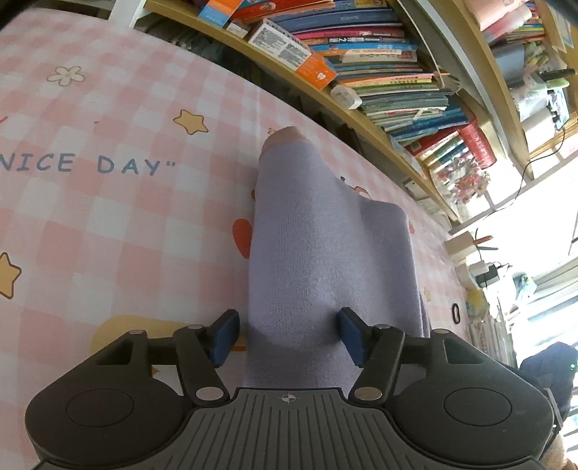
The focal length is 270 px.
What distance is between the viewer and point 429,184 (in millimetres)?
603

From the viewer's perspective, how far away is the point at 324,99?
0.381 m

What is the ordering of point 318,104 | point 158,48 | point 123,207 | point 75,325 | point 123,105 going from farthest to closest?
point 318,104, point 158,48, point 123,105, point 123,207, point 75,325

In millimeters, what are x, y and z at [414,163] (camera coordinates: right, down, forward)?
(280, -191, 540)

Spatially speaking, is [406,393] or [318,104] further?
[318,104]

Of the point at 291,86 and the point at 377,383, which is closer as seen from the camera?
the point at 377,383

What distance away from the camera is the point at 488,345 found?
427 mm

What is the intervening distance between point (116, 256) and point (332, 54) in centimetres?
44.7

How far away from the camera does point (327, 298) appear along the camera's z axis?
0.467 feet

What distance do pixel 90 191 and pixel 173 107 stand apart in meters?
0.124

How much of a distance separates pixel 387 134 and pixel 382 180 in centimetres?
13.8

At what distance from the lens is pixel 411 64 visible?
38.4 cm

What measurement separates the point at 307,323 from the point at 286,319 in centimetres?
1.0

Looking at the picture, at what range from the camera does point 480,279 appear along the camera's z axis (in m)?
0.583

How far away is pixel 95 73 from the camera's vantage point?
163 mm

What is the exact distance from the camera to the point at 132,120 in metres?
0.176

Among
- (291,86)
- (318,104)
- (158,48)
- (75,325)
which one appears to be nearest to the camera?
(75,325)

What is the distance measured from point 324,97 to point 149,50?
0.272m

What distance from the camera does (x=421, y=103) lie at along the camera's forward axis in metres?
0.446

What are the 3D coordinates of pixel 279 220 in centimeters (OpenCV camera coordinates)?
(-0.6, -1.6, 15.8)

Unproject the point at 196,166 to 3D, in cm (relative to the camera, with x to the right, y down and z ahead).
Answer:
(-7.6, -6.6, 20.2)

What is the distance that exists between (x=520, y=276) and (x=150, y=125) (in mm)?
3278
